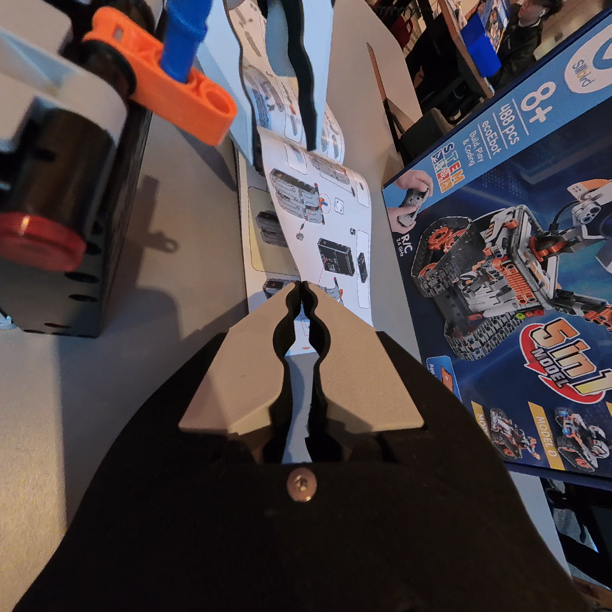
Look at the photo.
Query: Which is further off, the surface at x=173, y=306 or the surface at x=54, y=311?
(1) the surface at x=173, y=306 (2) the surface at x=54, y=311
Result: 1
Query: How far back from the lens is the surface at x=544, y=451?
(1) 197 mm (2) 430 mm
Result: 1
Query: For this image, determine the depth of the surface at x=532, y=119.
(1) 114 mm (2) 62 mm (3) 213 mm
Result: 3
